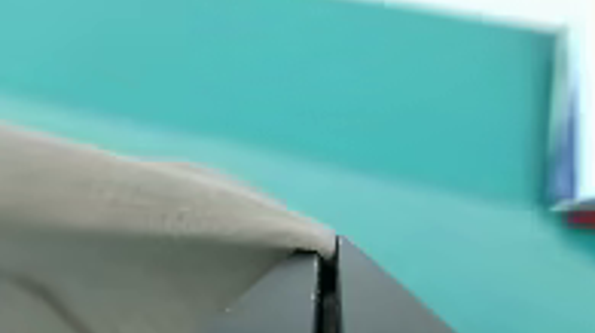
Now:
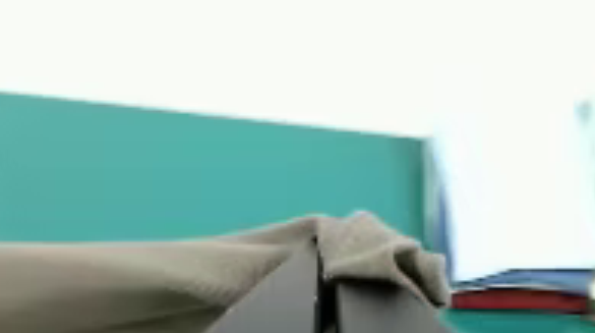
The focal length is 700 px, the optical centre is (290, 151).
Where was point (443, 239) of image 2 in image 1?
[570, 149]
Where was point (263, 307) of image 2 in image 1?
on the gripper
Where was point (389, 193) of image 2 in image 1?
[510, 93]
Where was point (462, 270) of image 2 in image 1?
[585, 186]
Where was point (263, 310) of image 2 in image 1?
on the gripper
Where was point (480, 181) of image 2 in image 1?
out of view
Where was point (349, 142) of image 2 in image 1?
[471, 31]
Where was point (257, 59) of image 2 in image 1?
out of view
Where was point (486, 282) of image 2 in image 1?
out of view
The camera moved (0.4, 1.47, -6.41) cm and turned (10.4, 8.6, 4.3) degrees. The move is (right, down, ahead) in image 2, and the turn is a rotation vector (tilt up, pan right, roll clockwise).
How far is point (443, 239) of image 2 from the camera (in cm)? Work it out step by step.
Match in image 1: (570, 149)
Lens distortion: small
Corrected for the turn = (570, 149) rotated by (-10.4, -8.6, -4.3) degrees = (461, 258)
Parallax in y = 258 − 239 = 19 px
Pixels from centre = 258 − 151 = 107 px
Depth = (focal length × move down − pixels from centre × move ahead) / parallax = (700 × 1.47 − 107 × (-6.41)) / 19 = (1029 − (-685.87)) / 19 = 1714.87 / 19 = 90.3 cm
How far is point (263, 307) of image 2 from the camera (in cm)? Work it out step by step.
Match in image 1: it moves with the camera, so can't triangulate
Depth ≈ 12.9 cm
